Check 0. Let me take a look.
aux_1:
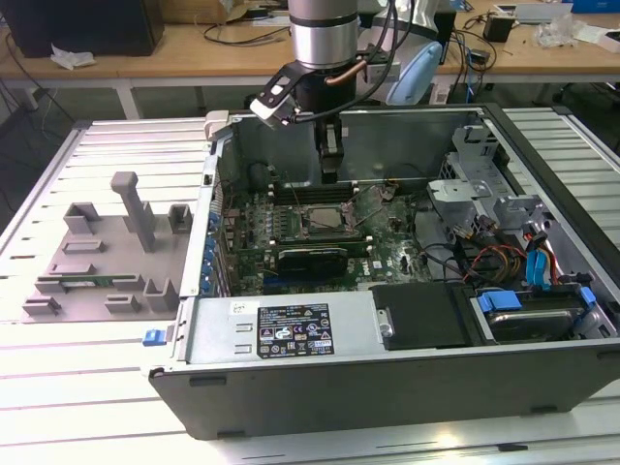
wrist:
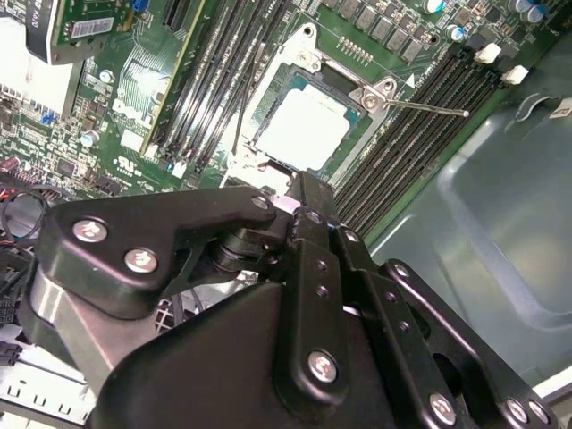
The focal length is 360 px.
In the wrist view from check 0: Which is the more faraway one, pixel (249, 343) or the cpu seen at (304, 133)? The cpu seen at (304, 133)
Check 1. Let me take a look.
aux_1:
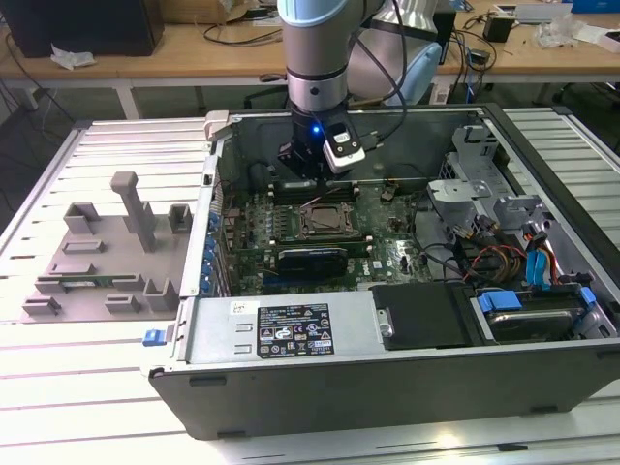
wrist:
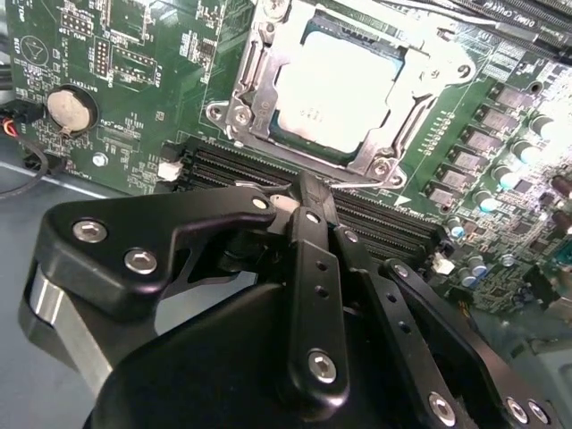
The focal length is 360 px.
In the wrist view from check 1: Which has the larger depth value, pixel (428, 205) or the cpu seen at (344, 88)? Pixel (428, 205)
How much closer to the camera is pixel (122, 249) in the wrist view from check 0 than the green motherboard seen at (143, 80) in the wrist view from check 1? 93mm
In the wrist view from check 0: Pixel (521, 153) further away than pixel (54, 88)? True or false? False
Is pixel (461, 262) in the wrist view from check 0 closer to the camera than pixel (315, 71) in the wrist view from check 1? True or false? False
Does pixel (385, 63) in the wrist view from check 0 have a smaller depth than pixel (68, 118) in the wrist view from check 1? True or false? False
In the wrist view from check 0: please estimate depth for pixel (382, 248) Around 261mm
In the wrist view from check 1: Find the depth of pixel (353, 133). Around 161mm
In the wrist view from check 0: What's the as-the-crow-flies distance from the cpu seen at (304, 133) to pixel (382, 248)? Around 104mm
